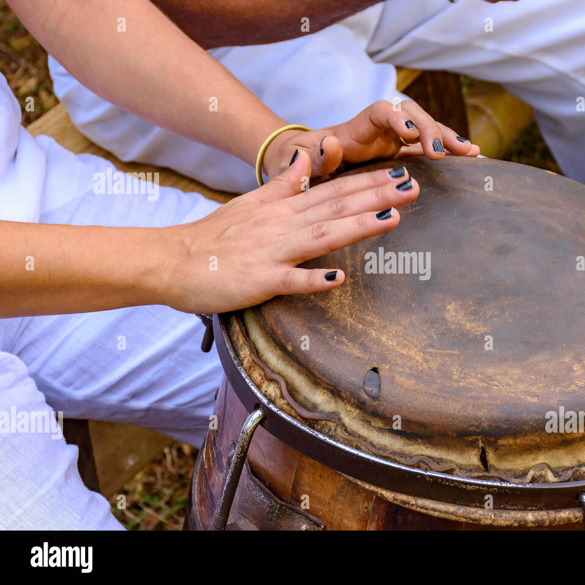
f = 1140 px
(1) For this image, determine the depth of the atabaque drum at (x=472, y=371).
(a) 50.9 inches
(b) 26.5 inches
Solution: b
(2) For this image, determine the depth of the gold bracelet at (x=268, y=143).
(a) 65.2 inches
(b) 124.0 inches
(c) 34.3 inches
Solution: c
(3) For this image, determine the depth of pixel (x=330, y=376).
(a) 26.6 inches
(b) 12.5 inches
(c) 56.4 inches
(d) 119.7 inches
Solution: a
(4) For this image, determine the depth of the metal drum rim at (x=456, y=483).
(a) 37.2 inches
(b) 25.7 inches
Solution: b
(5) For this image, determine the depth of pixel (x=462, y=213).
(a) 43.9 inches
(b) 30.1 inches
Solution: b
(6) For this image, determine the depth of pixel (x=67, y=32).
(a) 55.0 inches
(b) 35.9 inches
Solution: b
